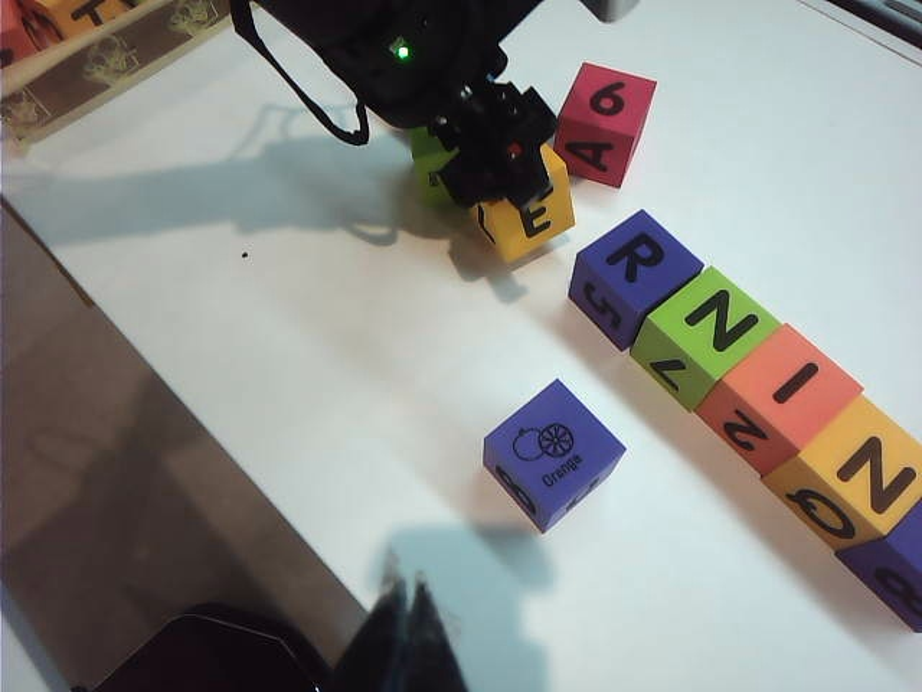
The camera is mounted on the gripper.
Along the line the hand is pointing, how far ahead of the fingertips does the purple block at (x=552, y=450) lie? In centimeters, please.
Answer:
Approximately 18.9 cm.
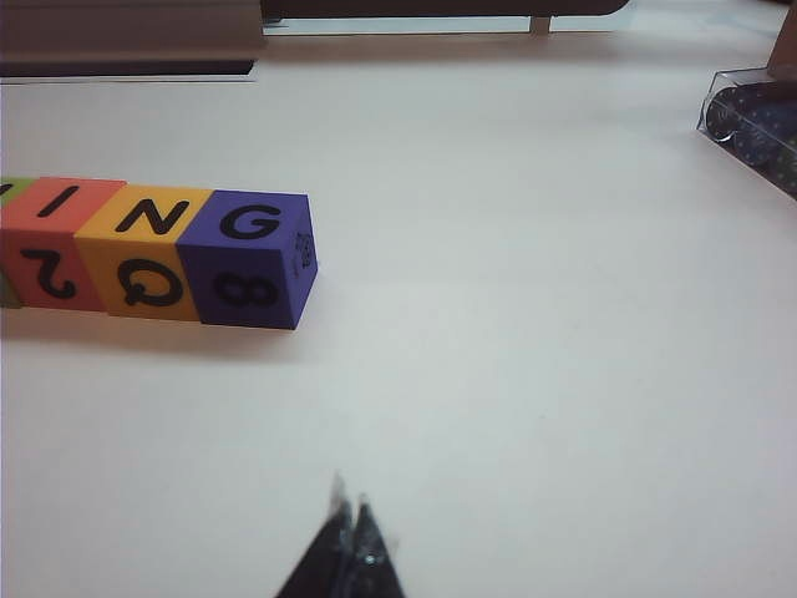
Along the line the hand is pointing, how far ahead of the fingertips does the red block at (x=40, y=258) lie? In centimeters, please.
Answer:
Approximately 18.9 cm.
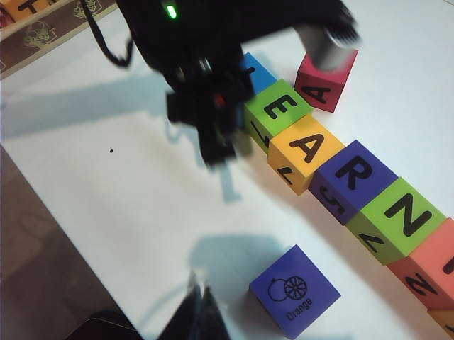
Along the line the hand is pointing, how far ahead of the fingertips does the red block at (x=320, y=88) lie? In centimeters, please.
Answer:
Approximately 28.1 cm.
